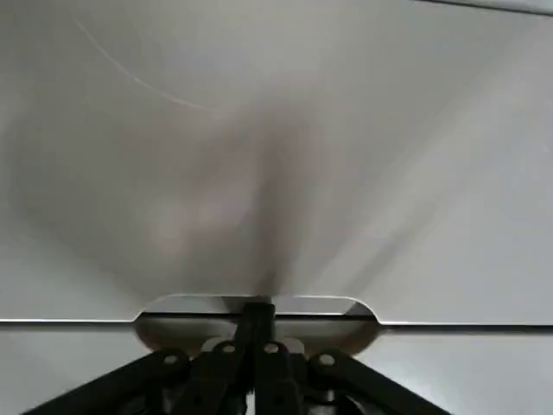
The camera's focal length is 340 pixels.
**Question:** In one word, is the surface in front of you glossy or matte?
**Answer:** Glossy

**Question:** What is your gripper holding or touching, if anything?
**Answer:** The black gripper's tip is at the cutout in the pale panel's edge, and it doesn't appear to be holding a loose object.

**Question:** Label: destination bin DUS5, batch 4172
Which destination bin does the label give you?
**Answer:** Bin DUS5

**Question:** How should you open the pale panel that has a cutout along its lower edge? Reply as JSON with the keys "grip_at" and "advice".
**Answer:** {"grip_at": "the cutout in the lower edge", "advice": "hook the edge gently and pull slowly and straight, without scraping the glossy surface"}

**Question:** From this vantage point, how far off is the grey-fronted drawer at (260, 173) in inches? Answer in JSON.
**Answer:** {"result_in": 5.6}

